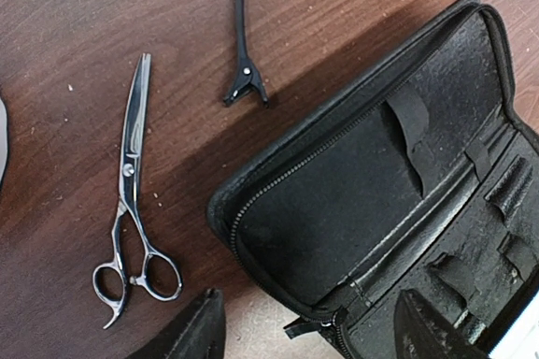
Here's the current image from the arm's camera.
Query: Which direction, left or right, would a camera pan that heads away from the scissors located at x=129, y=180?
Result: Right
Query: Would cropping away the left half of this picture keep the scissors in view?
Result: No
